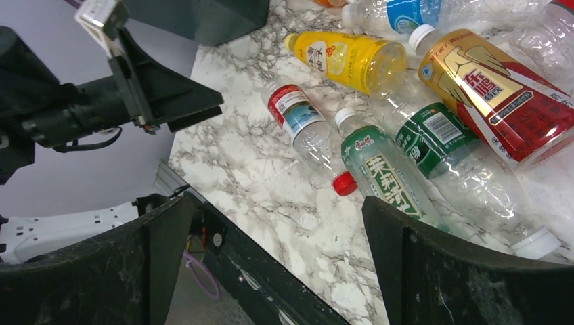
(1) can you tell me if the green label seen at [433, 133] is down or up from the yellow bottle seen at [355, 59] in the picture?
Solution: down
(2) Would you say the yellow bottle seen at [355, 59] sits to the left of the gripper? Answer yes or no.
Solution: no
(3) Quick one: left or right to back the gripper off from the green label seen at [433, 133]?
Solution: left
